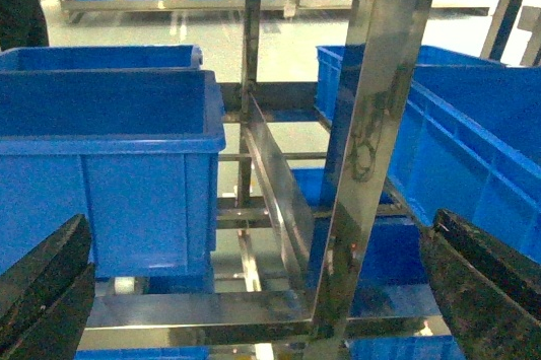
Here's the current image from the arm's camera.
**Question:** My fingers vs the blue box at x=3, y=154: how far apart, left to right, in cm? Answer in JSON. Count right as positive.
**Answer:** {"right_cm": -21.6}

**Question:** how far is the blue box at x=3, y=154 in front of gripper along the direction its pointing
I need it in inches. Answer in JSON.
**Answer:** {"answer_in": 9.6}

